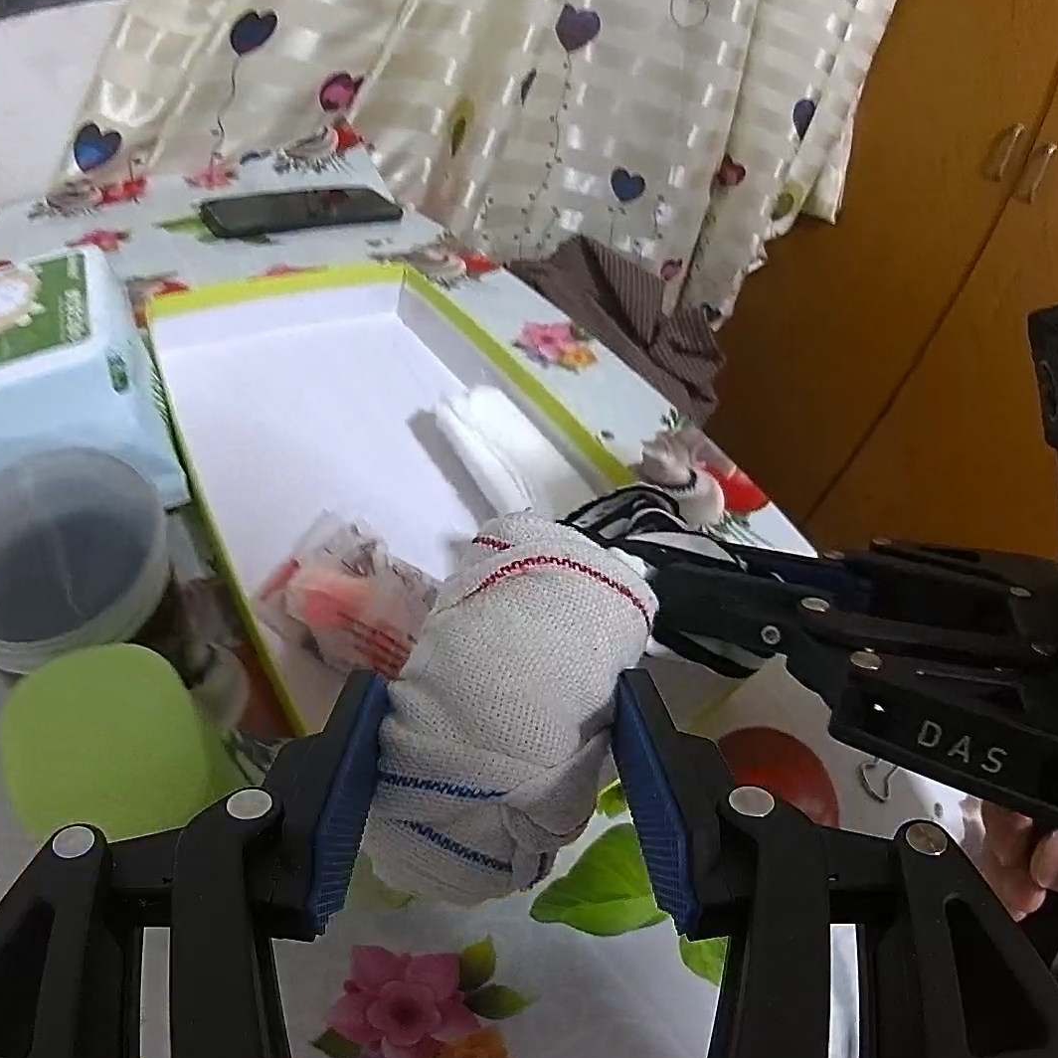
[request] need width of the springy cloth near (493, 735)
[reply] 4.1 cm
[request] Could you estimate how far the white cloth near (504, 452) is from the camera?
[reply] 24.5 cm
[request] Determine the distance from the white cloth near (504, 452) to the springy cloth near (493, 735).
[reply] 16.0 cm
